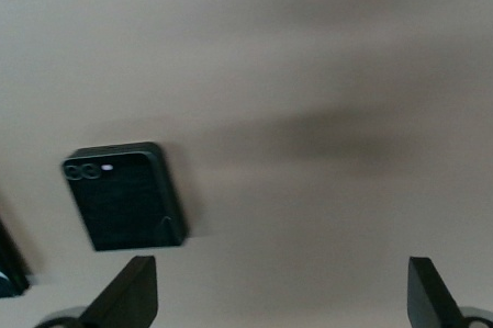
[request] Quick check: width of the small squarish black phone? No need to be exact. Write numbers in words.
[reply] Eight centimetres.
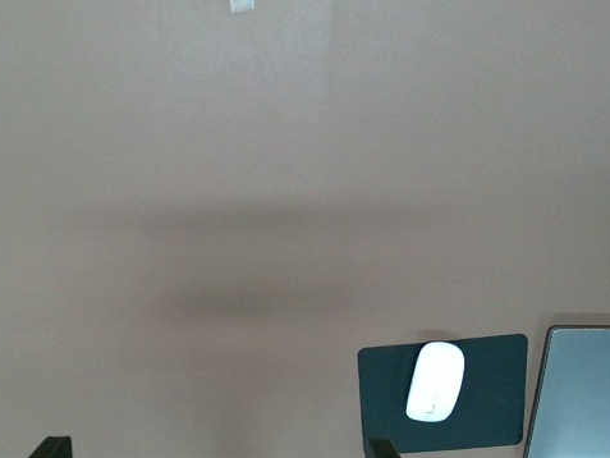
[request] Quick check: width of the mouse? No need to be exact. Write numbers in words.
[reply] Six centimetres.
